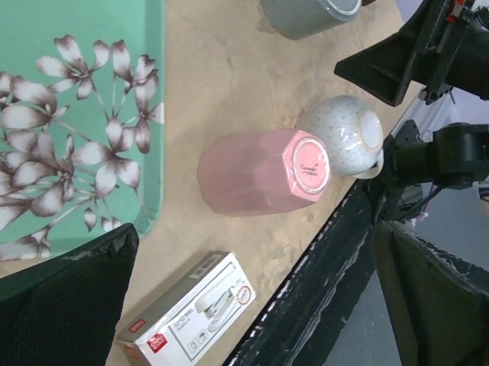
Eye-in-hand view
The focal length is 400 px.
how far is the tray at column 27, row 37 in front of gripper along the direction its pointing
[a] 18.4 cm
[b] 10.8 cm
a
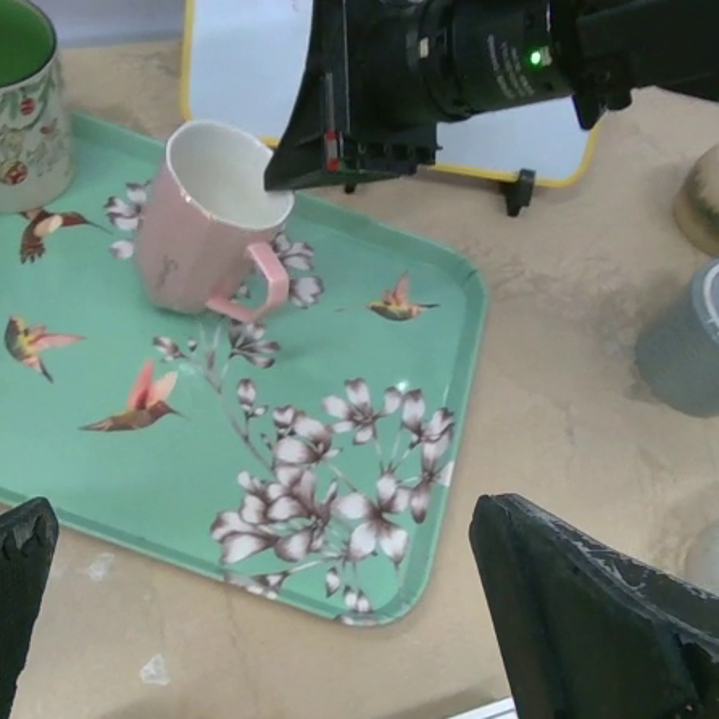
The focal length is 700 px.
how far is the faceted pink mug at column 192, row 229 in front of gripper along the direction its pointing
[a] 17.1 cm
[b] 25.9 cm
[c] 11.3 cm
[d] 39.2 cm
b
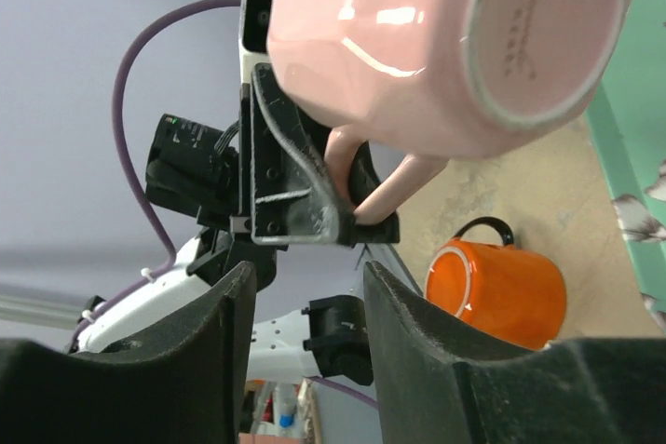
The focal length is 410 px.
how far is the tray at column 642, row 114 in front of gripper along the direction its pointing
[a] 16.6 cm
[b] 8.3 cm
a
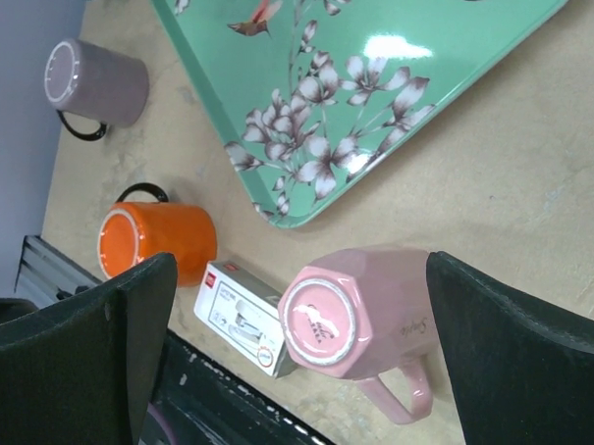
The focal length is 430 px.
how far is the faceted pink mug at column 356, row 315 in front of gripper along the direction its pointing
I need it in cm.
1.6 cm.
